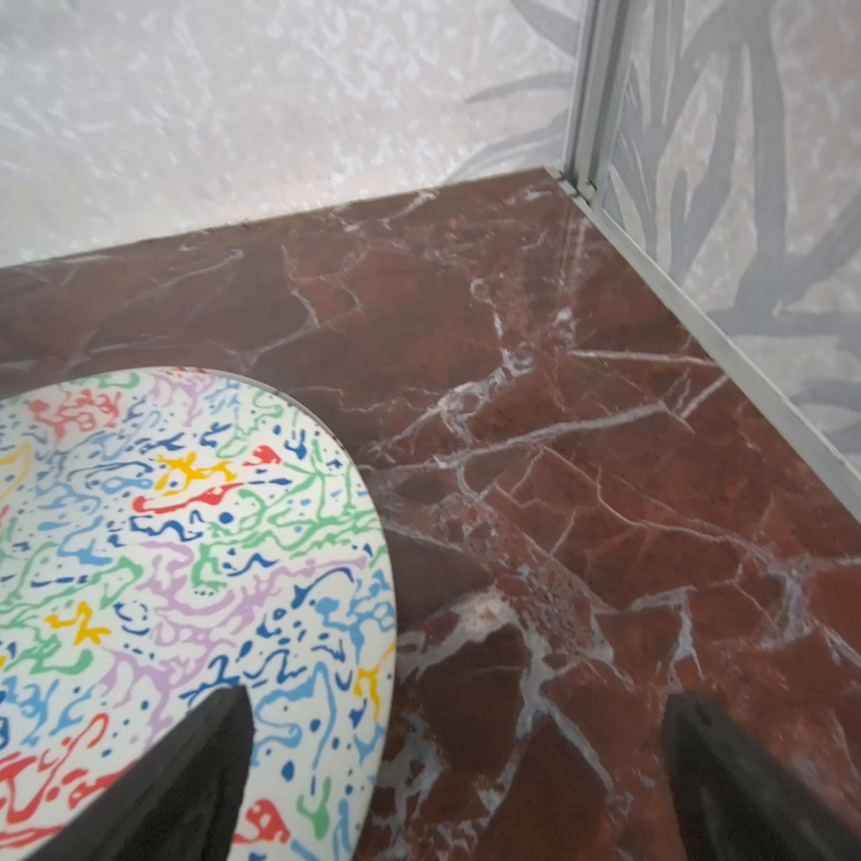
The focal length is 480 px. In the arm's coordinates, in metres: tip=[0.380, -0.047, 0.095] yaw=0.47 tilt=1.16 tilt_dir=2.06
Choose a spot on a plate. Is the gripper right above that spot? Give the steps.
Plate: at (80, 582)
Spot straight below the gripper: (469, 775)
Gap right in the picture: about -0.139 m
Gap up in the picture: about 0.051 m
Picture right, in the arm's axes = (cos(yaw), sin(yaw)) = (cos(0.47), sin(0.47)) = (0.892, 0.453)
Picture up, in the arm's axes = (-sin(yaw), cos(yaw)) = (-0.453, 0.892)
Move = gap right * picture right + gap up * picture up = -0.139 * (0.892, 0.453) + 0.051 * (-0.453, 0.892) = (-0.147, -0.017) m
New position = tip + move = (0.380, -0.047) + (-0.147, -0.017) = (0.233, -0.064) m
Length of the move = sqrt((-0.147)^2 + (-0.017)^2) = 0.148 m
Lined up (within 0.02 m)? 0.148 >= 0.02, so no
